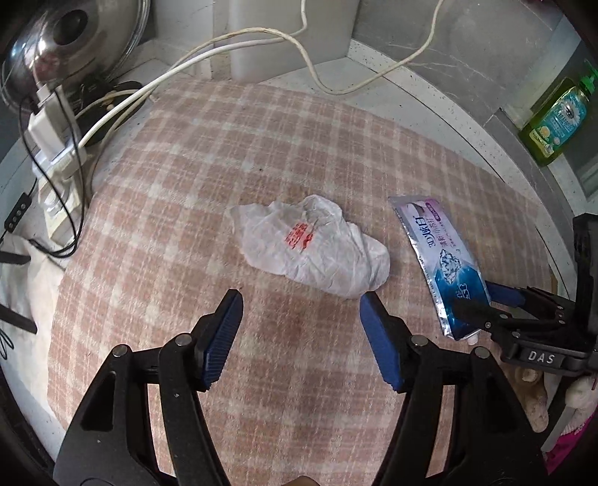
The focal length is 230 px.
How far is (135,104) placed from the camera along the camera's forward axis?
204 millimetres

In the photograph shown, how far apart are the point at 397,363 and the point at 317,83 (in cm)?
26.4

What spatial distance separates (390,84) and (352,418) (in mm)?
498

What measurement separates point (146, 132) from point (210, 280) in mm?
187

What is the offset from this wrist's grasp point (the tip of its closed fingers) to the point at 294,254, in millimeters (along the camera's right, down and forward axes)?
(-4, -22, 32)

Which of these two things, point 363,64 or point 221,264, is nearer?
point 221,264

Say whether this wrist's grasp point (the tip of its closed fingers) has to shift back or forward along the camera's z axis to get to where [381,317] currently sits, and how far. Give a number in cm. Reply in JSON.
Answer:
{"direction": "back", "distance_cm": 4.2}

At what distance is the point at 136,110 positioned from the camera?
215mm

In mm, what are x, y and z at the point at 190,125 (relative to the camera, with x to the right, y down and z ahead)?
(-119, -120, 209)

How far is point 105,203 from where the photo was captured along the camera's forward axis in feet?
0.523

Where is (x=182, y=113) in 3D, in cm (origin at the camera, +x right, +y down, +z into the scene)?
(-13.5, -14.1, 21.3)

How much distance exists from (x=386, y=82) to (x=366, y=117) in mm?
187

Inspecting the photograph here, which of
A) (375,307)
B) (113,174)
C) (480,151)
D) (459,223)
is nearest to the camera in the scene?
(375,307)

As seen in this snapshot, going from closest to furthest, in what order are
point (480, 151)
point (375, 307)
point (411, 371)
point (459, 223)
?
point (411, 371), point (375, 307), point (459, 223), point (480, 151)

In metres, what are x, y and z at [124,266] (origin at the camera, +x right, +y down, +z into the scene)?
(-0.143, 0.025, 0.146)

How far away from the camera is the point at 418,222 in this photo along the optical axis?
20.3 centimetres

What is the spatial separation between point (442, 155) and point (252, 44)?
274mm

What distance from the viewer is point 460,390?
0.053 metres

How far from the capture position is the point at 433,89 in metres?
0.306

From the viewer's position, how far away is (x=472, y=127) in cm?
30.0

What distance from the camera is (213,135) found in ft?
0.684

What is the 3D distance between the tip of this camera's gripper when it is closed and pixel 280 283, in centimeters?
3.9

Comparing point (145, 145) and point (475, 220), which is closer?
point (145, 145)

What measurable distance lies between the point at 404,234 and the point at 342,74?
1.001ft

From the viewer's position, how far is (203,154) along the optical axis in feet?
0.650

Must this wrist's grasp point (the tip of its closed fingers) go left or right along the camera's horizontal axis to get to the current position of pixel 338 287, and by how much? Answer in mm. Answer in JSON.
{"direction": "right", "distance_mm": 29}

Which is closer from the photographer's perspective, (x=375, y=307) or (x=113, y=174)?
(x=375, y=307)
